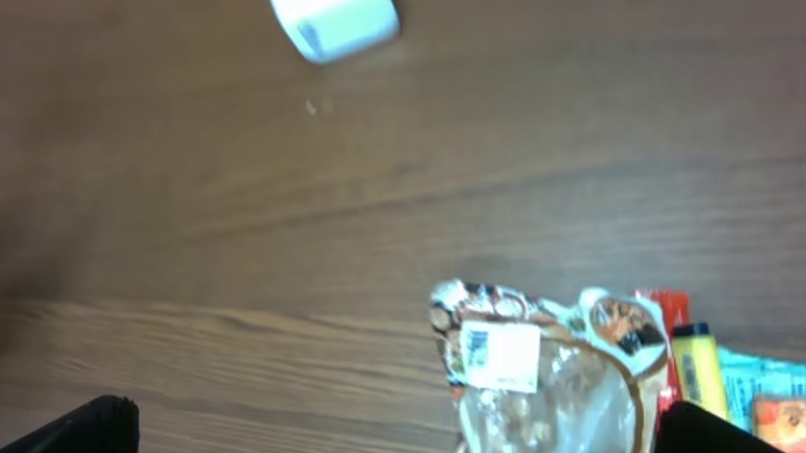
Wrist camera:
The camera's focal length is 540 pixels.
Question: Estimate how far from the lens the white barcode label is.
Answer: 13.3 in

Question: how wide would u say the white barcode label is
Answer: 1.9 in

